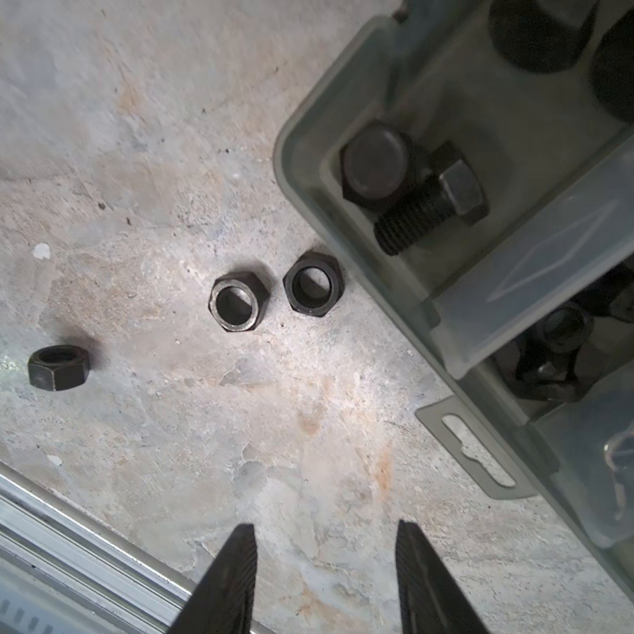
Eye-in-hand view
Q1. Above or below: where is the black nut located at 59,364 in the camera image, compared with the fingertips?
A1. above

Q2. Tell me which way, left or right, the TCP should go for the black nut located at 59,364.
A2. left

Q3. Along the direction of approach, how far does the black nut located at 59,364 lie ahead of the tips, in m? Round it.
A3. 0.07 m

